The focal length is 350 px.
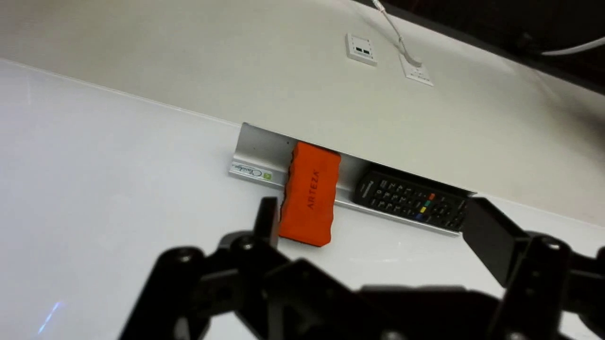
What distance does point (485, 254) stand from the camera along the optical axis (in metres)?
0.14

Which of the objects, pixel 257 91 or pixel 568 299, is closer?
pixel 568 299

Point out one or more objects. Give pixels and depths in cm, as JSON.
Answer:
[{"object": "silvery curved tray", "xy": [262, 148], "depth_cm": 41.5}]

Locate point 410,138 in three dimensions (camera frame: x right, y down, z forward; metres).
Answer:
(0.181, -0.057, 0.596)

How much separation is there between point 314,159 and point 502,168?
0.41m

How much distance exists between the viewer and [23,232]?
0.31 m

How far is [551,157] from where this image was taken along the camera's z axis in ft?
2.33

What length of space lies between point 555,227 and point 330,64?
1.560 ft

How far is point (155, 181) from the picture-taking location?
38.2cm

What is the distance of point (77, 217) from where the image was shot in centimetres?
33.0

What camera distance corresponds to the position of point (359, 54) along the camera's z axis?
2.387 ft

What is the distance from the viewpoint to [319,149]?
40.6cm

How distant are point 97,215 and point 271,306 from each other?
1.015 ft

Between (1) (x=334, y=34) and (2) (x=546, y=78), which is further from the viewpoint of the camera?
(2) (x=546, y=78)

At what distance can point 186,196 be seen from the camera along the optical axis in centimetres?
38.1

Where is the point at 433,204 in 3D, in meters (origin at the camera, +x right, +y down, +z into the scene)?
(0.159, 0.041, 0.430)

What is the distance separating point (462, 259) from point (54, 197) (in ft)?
1.53

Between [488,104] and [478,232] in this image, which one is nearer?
[478,232]
